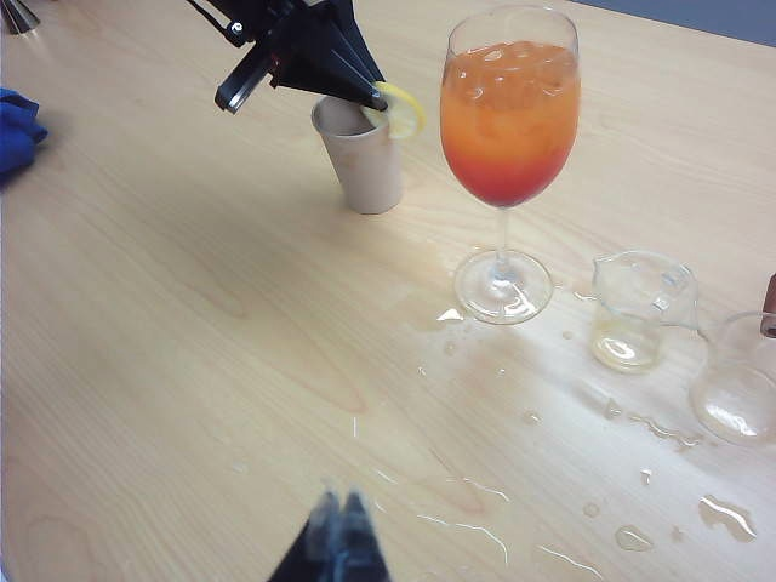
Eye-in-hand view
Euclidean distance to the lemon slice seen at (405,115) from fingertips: 372 millimeters
